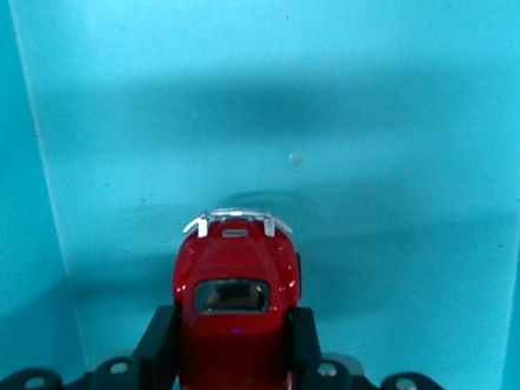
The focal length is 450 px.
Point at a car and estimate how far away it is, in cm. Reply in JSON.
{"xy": [236, 273], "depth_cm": 15.1}
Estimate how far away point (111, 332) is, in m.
0.218
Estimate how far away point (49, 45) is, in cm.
17.9
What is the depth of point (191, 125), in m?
0.193
